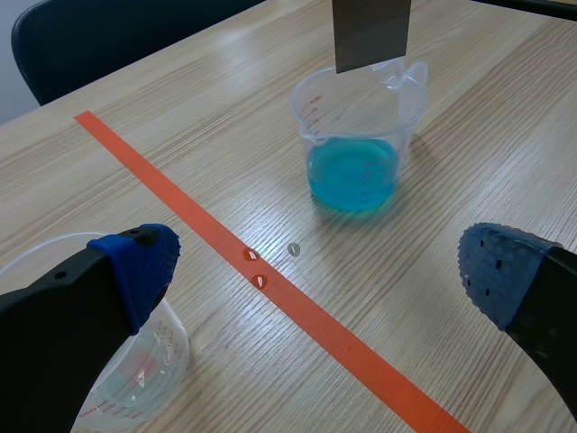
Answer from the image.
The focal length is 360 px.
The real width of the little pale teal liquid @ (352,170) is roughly 0.067 m.
